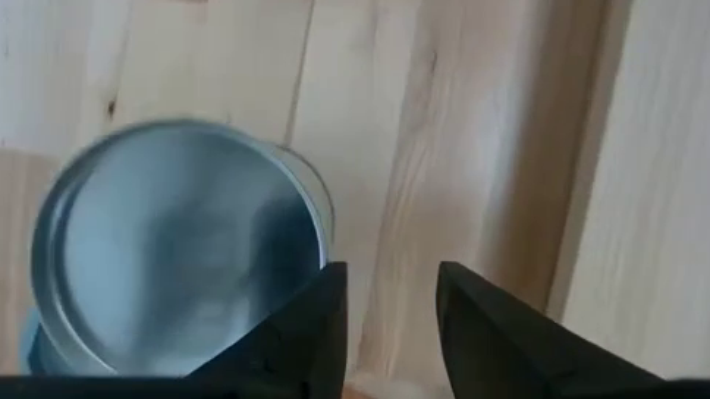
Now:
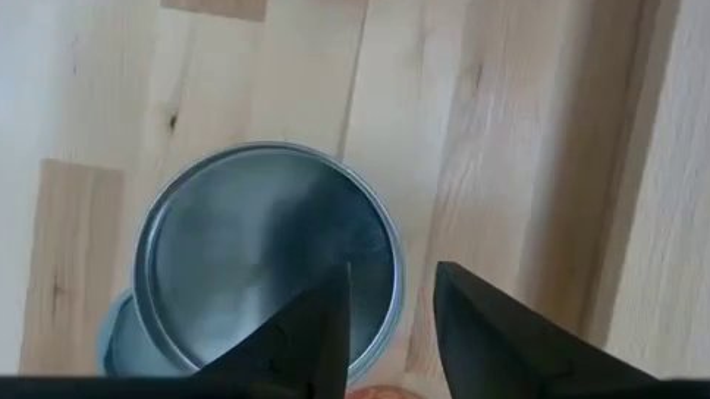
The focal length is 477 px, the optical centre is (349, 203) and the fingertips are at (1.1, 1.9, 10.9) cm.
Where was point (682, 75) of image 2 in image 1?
[637, 65]
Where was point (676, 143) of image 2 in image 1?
[631, 135]
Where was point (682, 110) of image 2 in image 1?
[637, 102]
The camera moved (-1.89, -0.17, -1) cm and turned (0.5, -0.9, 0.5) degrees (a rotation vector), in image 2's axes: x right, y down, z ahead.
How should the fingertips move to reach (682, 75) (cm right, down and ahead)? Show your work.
Same point in image 1: (637, 65)
Lens distortion: small
With the camera's turn undone = (637, 65) rotated by (-0.5, 0.9, -0.5) degrees = (645, 66)
Parallax in x = 645 - 682 = -37 px
Pixels from centre = 645 - 349 = 296 px
Depth = (focal length · move right - pixels from centre · move ahead) / parallax = (477 · (-1.89) - 296 · (-1)) / (-37) = (-901.53 - (-296)) / (-37) = -605.53 / (-37) = 16.4 cm
Right of the camera ≈ 11.6 cm
Down from the camera ≈ -4.5 cm
From the fingertips = (right, down, depth) - fingertips = (11.6, -4.5, 16.4) - (1.1, 1.9, 10.9) = (10.5, -6.4, 5.5) cm
Between the fingers? no
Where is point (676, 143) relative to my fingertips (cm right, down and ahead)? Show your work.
Same point in image 1: (631, 135)
Lens distortion: small
With the camera's turn undone = (631, 135) rotated by (-0.5, 0.9, -0.5) degrees = (640, 136)
Parallax in x = 640 - 676 = -36 px
Pixels from centre = 640 - 349 = 291 px
Depth = (focal length · move right - pixels from centre · move ahead) / parallax = (477 · (-1.89) - 291 · (-1)) / (-36) = (-901.53 - (-291)) / (-36) = -610.53 / (-36) = 17.0 cm
Right of the camera ≈ 11.8 cm
Down from the camera ≈ -2.2 cm
From the fingertips = (right, down, depth) - fingertips = (11.8, -2.2, 17.0) - (1.1, 1.9, 10.9) = (10.7, -4.1, 6.1) cm
Between the fingers? no
